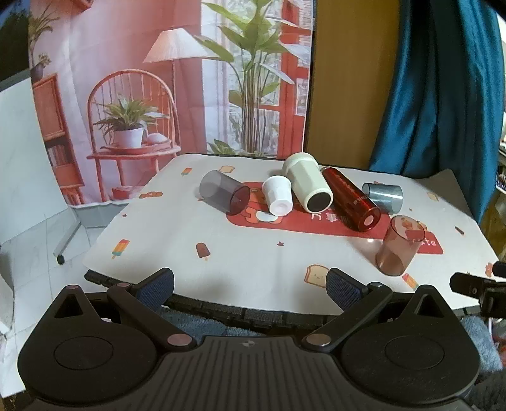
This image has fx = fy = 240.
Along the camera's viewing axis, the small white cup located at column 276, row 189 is 470 millimeters out.
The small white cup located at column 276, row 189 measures 53 millimeters across.
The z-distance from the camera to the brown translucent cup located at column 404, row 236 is 307 millimeters.
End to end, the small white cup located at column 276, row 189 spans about 85 millimeters.
